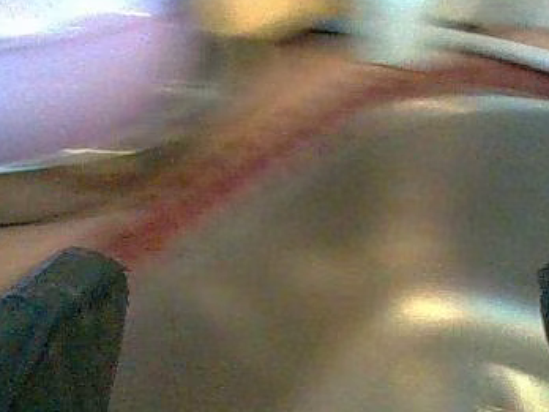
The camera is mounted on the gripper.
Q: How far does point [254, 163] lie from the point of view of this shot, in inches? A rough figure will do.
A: The depth is 10 in.
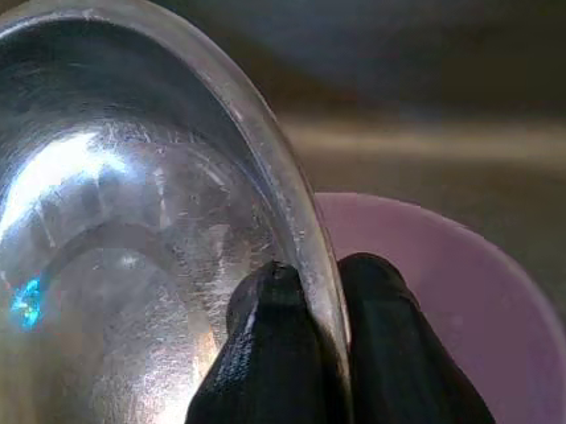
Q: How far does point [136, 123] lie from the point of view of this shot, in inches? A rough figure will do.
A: The depth is 5 in.
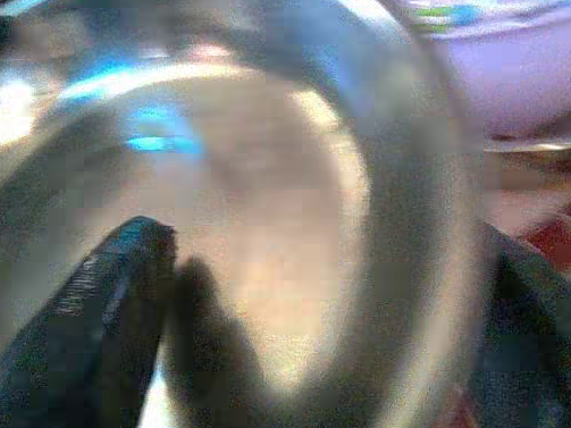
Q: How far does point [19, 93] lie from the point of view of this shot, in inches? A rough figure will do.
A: The depth is 6 in.
